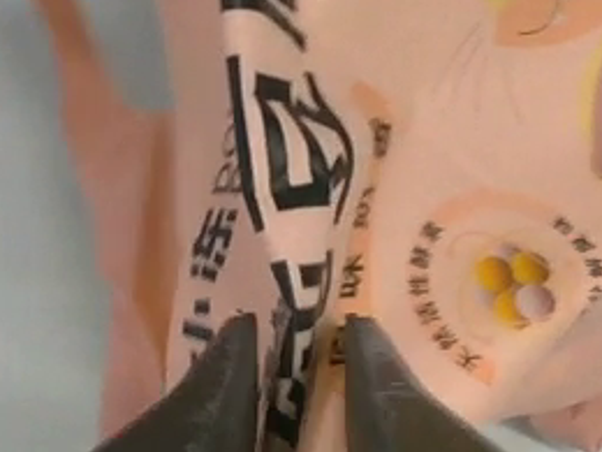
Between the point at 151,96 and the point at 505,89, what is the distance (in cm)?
15.2

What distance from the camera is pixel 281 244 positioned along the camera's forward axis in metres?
0.131

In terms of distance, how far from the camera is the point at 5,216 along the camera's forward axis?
29.6 cm

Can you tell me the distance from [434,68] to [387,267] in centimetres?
3.8

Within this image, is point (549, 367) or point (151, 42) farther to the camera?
point (151, 42)

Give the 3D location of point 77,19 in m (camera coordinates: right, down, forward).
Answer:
(-0.073, -0.067, 0.297)

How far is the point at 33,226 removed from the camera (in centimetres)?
29.6

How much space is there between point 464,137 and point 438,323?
35mm

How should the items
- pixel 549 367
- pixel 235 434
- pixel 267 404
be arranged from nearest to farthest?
pixel 235 434 → pixel 267 404 → pixel 549 367

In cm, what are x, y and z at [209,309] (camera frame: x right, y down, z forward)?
(-1.6, 1.5, 16.0)

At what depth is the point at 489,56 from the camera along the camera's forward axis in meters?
0.171

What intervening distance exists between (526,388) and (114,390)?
16.1 cm

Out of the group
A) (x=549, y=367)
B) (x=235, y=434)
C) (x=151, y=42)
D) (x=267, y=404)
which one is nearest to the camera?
(x=235, y=434)

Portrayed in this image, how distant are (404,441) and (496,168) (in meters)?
0.085

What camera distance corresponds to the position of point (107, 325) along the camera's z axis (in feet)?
0.966

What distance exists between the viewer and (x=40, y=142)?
29.6 cm

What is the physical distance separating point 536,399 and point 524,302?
2.5 cm

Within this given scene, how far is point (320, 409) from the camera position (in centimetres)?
13.4

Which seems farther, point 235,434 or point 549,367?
point 549,367

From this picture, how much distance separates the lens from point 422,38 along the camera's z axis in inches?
6.50

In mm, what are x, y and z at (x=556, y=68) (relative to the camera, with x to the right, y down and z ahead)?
(50, -31, 176)

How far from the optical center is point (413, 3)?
16.4 cm
